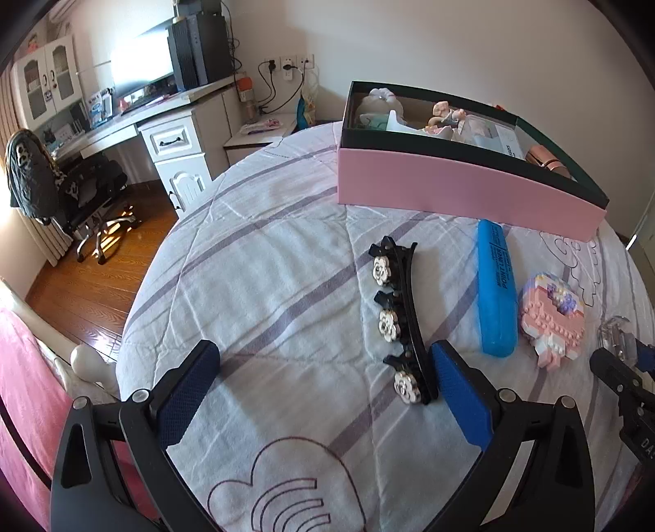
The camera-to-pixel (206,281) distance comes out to 0.139 metres.
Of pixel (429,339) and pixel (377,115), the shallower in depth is pixel (429,339).
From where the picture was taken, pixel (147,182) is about 1.645 metres away.
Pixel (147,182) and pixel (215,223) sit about 2.124 metres from each other.
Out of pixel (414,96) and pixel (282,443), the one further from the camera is pixel (414,96).
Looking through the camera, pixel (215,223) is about 0.172 metres away.
